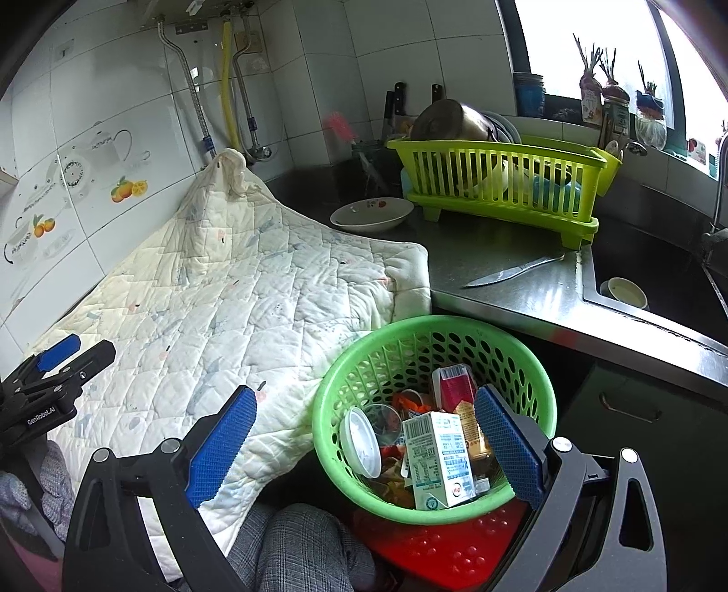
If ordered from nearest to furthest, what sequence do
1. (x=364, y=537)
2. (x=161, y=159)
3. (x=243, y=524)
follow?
1. (x=243, y=524)
2. (x=364, y=537)
3. (x=161, y=159)

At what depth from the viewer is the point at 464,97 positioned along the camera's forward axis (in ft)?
1.881

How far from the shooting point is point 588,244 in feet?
1.323

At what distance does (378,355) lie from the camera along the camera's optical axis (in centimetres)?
39.2

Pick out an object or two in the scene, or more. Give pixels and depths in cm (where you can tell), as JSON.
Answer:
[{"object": "steel knife", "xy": [514, 271], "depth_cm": 38.1}, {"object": "lime green slatted dish rack", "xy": [501, 178], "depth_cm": 41.4}, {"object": "red plastic stool", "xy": [451, 547]}, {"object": "upturned metal pot", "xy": [451, 121], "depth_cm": 42.2}, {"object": "round green perforated plastic basket", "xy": [528, 364], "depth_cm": 29.2}, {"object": "red carton", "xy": [453, 387], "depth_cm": 34.8}]

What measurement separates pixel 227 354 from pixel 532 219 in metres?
0.537

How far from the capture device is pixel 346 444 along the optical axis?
290 millimetres

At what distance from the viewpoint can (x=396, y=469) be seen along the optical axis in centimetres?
30.9

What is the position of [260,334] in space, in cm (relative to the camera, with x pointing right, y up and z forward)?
(-13.6, -3.3, 35.5)

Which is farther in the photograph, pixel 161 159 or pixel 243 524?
pixel 161 159

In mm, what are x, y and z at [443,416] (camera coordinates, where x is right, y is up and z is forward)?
(88, -117, 285)

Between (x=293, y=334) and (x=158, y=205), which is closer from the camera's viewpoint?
(x=293, y=334)

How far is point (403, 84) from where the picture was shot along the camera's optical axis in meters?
0.633

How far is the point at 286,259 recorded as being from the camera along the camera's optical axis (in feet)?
1.690

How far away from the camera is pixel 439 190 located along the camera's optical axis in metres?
0.508

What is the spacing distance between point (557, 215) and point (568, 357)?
9.75 inches

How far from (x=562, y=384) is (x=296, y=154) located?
90.3 centimetres

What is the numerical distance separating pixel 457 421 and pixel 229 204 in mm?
630
